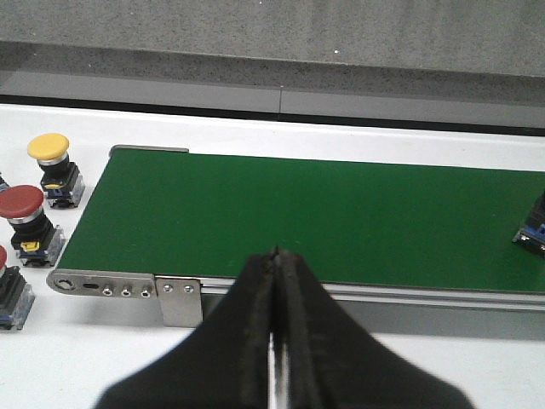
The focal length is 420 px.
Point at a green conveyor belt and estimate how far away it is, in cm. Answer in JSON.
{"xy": [176, 213], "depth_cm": 36.6}
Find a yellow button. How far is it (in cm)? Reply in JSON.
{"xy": [48, 146], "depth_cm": 41.1}
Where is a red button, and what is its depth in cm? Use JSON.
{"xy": [21, 200], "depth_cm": 35.8}
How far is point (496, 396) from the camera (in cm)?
33.4
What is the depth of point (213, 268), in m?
0.325
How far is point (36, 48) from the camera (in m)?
0.527
